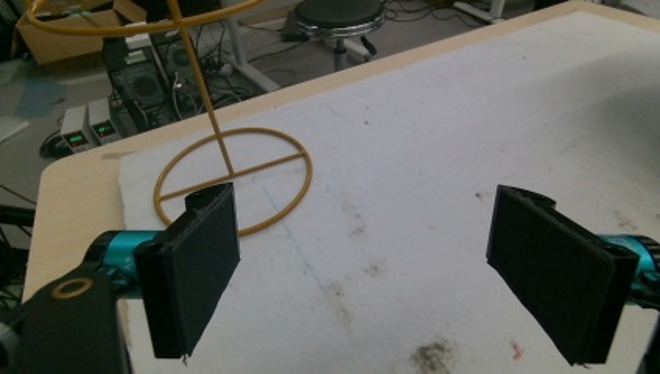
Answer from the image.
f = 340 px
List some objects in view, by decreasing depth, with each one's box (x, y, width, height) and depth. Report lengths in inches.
cardboard box: [16, 0, 130, 65]; 74.6 in
white power supply: [87, 98, 34, 47]; 54.5 in
white power supply: [61, 106, 36, 47]; 52.8 in

